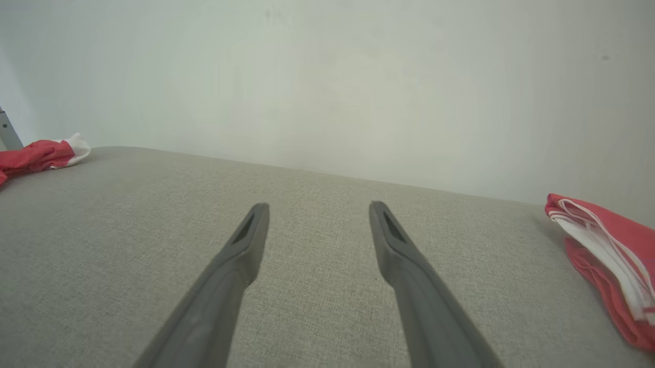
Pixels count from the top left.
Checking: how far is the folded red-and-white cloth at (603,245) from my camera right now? Looks like 219 millimeters.
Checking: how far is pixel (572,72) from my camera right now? Looks like 386 millimeters.
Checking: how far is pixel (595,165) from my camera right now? Looks like 433 millimeters.
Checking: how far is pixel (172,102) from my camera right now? Looks like 619 millimeters.
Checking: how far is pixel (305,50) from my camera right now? Looks like 483 millimeters.
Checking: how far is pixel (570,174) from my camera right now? Looks like 450 millimeters.
